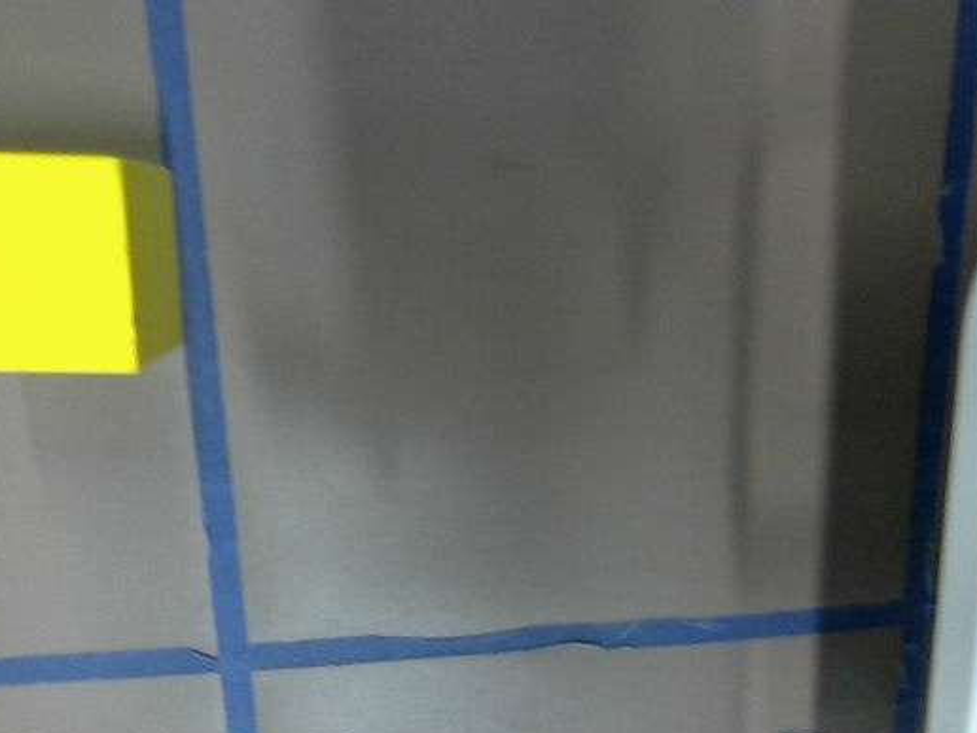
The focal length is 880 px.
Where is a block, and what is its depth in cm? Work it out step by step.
Position in the image: (42, 254)
Endpoints: (40, 154), (40, 372)
Size in the image = 372 - 154 = 218 px
Physical size ≈ 5.1 cm
Depth = focal length * physical size / size in the image = 880 * 5.1 / 218 = 20.6 cm
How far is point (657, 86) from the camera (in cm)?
26.5
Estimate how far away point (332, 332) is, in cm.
27.1
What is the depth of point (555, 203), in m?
0.270
